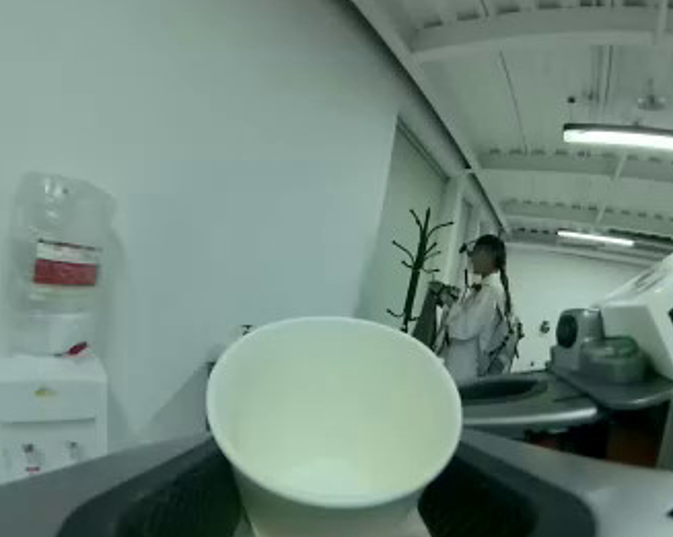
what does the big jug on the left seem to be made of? it looks like it's made of clear plastic.
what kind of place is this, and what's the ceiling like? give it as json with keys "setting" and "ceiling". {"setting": "indoor room with plain pale walls", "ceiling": "pale, with beams and long light fixtures"}
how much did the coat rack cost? can't tell from the photo
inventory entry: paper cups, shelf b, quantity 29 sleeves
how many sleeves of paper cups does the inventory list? the inventory lists 29 sleeves of paper cups.
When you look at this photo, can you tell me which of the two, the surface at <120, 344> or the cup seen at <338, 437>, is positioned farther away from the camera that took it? Looks like the surface at <120, 344>.
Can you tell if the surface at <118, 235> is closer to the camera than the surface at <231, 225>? Yes.
